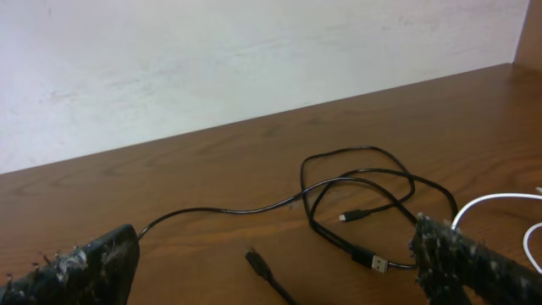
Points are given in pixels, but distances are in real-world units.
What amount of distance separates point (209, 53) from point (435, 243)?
53.5 cm

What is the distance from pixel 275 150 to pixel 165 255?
0.24m

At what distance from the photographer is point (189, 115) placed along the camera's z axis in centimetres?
60.2

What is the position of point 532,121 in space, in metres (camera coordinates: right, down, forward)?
(0.392, -0.044, 0.405)

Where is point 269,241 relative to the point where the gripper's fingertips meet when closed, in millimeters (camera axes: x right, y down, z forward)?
(2, 68, 220)

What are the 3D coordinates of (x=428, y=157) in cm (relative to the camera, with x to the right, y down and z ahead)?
(22.6, 0.8, 38.4)

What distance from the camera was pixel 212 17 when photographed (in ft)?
1.67

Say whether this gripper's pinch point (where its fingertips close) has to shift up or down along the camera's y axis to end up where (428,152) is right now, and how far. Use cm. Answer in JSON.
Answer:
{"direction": "up", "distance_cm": 3.3}

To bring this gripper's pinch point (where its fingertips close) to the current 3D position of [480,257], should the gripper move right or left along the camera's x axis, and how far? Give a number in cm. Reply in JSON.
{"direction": "right", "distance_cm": 5.3}

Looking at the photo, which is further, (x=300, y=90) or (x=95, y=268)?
(x=300, y=90)

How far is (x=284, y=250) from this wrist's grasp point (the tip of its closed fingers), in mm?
219

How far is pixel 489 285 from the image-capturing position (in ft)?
0.20

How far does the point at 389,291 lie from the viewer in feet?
0.79

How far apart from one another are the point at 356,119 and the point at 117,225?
1.430 feet

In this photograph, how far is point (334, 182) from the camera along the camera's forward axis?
0.38 metres

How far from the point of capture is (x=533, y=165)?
1.089 feet

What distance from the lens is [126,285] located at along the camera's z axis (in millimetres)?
87

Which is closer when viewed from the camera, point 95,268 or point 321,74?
point 95,268

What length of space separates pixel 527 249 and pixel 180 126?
0.58 metres

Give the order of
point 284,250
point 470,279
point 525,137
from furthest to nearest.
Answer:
point 525,137 > point 284,250 > point 470,279

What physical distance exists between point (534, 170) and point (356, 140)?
220mm

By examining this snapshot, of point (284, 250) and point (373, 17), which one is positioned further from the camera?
point (373, 17)

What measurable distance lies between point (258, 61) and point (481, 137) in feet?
1.31

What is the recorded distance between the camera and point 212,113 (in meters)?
0.60

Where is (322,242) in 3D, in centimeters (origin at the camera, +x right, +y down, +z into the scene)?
(5.8, 9.9, 29.9)

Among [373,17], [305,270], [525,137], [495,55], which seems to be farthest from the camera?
[495,55]

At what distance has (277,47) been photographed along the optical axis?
541 mm
